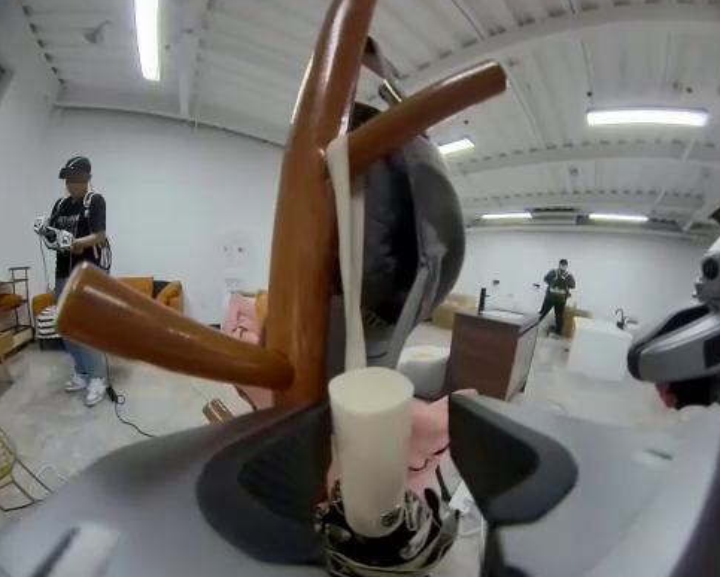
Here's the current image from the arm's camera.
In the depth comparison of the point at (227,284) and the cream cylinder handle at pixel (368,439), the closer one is the cream cylinder handle at pixel (368,439).
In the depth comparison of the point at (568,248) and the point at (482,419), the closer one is the point at (482,419).
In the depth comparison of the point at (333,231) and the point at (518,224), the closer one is the point at (333,231).
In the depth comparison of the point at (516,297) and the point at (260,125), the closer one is the point at (260,125).
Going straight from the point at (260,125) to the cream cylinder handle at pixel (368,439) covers 3.57 meters.
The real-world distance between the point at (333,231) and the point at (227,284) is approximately 3.04 meters.
